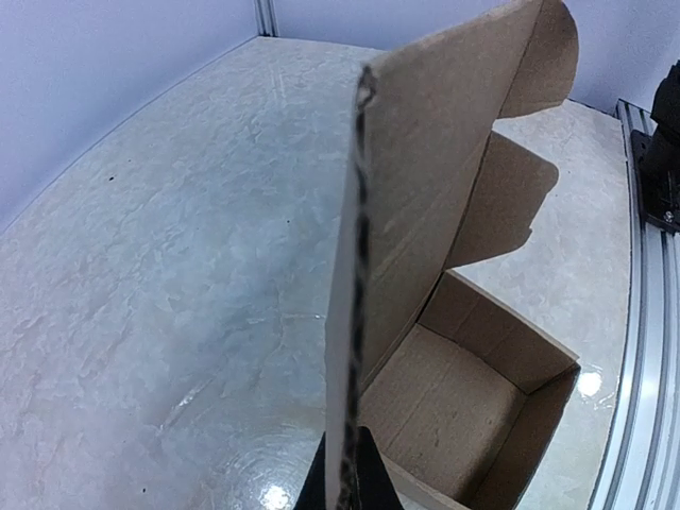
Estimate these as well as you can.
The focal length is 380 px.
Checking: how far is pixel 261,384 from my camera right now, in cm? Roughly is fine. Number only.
25
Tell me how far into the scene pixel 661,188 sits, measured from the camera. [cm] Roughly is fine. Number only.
32
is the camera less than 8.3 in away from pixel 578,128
Nope.
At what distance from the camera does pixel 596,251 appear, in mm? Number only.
297
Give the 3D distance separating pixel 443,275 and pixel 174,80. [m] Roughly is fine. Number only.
0.63
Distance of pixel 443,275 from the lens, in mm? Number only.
215
